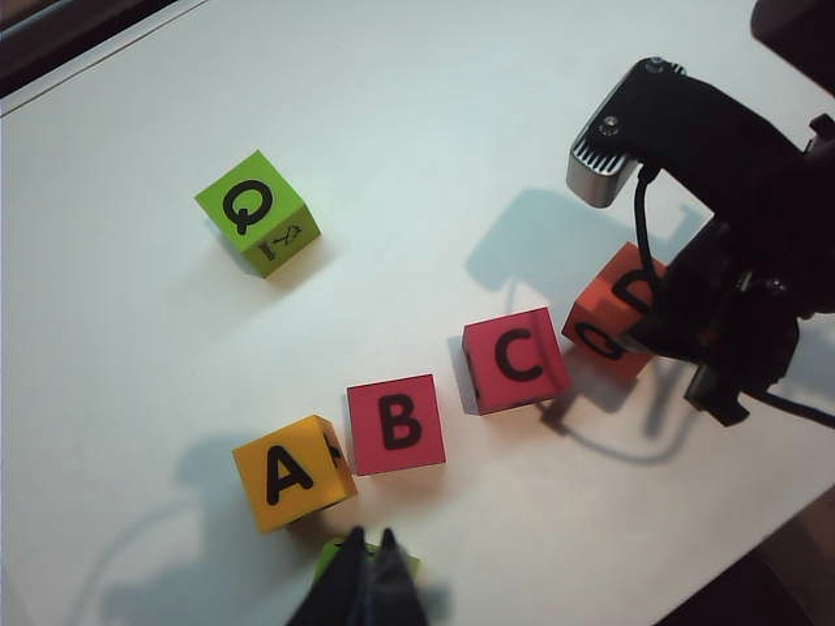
- To shrink the gap between the block at (x=253, y=205) and the cube at (x=512, y=351), which way in the picture should the block at (x=253, y=205) be slid, left or right?
= right
- A hand sweeping in sideways from the left side of the frame would come level with which one first, the block at (x=253, y=205) or the cube at (x=512, y=351)?
= the block
